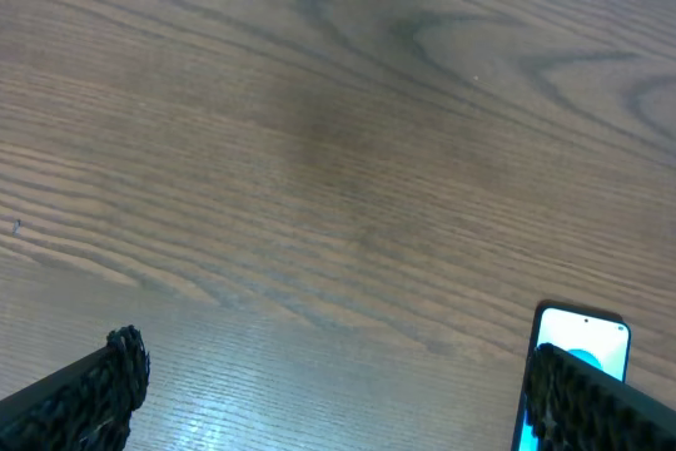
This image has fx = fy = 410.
How far left or right should I steer the arm to line up with the phone? Tell me briefly.
Answer: Close to 19.8 cm right.
Moving forward 40 cm along where it's aimed, does the hand stay short of the phone?
Answer: No.
